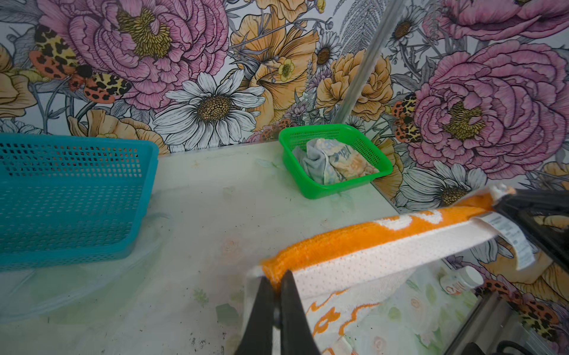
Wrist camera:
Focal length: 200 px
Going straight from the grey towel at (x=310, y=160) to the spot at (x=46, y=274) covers 61.0 centimeters.
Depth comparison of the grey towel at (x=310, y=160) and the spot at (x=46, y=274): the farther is the grey towel at (x=310, y=160).
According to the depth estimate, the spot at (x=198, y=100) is 57.5 centimeters from the camera.
